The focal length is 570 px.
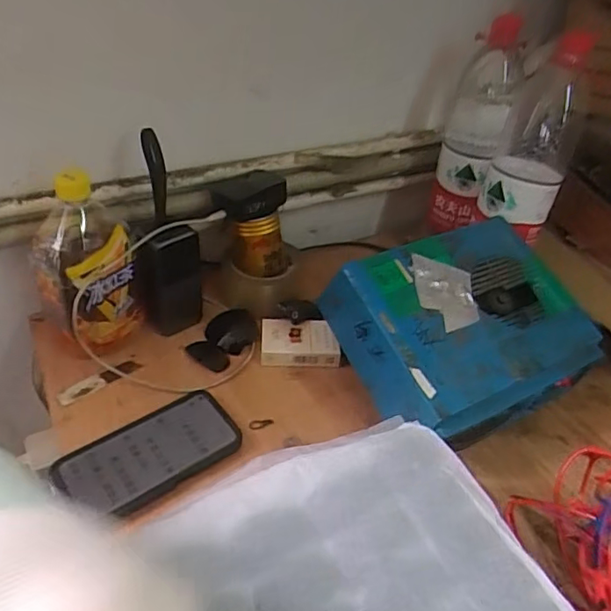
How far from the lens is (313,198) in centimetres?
78.1

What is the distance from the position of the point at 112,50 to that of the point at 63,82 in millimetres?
121

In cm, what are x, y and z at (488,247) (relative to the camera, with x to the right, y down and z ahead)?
(20.1, -6.3, 62.3)

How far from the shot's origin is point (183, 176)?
0.66 metres

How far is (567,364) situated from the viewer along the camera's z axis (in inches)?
22.16

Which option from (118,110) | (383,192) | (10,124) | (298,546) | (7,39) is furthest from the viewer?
(383,192)

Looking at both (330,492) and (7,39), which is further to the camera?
(7,39)

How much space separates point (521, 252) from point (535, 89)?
19.6cm

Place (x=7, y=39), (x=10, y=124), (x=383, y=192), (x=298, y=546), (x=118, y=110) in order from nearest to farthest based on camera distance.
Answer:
(x=298, y=546), (x=7, y=39), (x=118, y=110), (x=10, y=124), (x=383, y=192)

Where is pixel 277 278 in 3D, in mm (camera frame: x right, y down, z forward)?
(-33, -32, 681)

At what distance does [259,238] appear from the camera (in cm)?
66.3

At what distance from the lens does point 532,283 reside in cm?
62.0

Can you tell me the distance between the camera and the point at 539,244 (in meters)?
0.83

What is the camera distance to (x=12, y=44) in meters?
0.54

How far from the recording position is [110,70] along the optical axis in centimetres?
52.4

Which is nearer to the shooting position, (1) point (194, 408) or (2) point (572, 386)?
(1) point (194, 408)

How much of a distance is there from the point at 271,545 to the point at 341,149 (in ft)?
1.74

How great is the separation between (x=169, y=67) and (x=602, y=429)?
0.58m

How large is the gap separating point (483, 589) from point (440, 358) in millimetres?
222

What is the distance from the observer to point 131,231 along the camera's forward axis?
0.60 m

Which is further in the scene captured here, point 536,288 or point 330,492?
point 536,288

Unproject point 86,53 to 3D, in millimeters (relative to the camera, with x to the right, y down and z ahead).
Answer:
(-194, -223, 501)

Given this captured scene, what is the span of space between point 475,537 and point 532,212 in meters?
0.44
